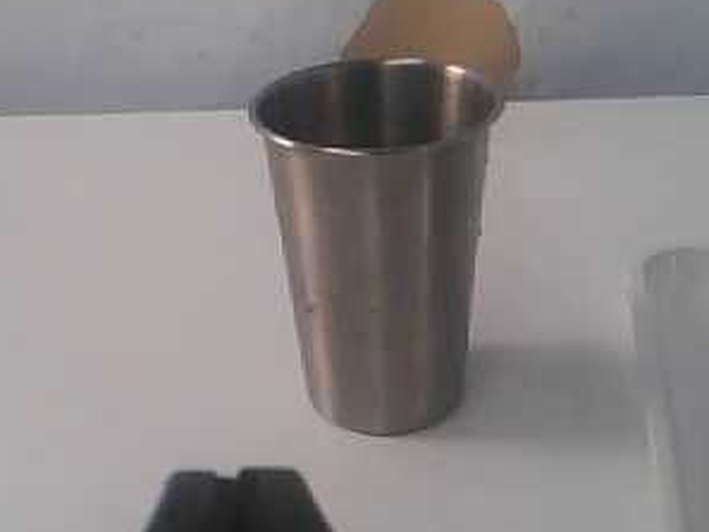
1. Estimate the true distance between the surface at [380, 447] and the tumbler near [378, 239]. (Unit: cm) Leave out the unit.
9.4
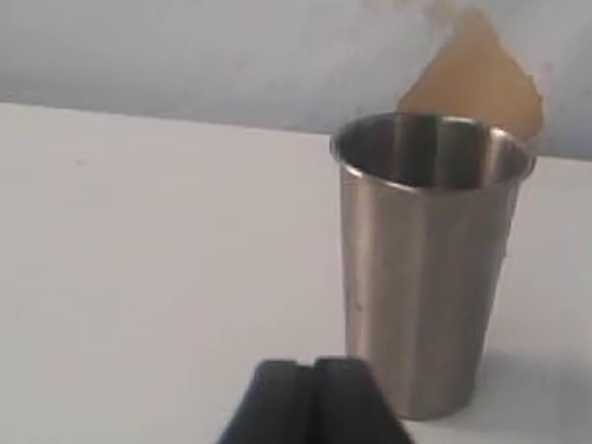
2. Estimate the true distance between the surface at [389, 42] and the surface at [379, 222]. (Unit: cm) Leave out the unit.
38.3
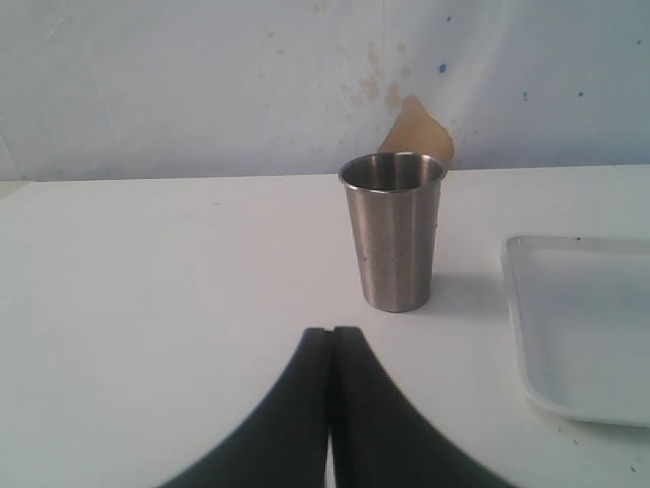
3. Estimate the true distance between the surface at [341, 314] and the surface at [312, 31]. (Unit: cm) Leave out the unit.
41.8
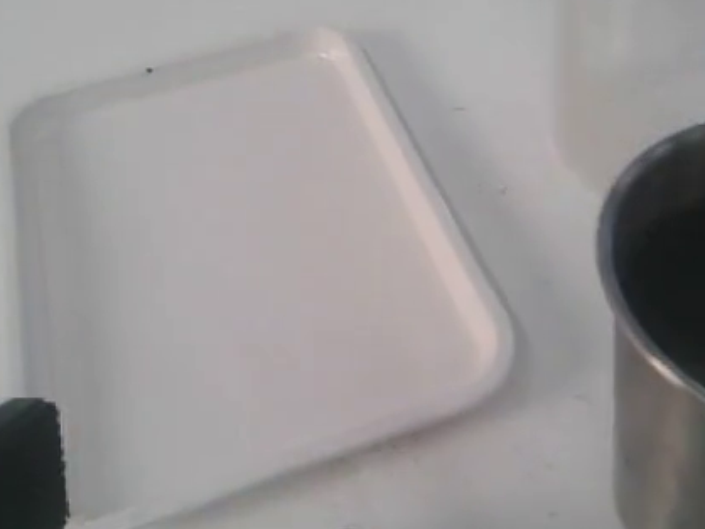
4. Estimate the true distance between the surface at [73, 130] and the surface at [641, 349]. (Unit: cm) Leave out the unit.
31.6
